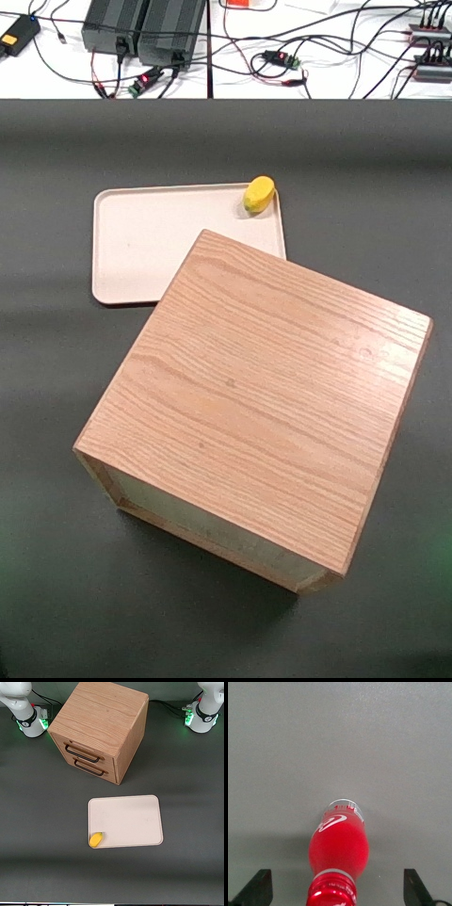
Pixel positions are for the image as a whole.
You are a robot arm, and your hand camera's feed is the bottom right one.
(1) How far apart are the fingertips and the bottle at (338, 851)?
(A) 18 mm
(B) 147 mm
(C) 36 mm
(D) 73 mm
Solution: A
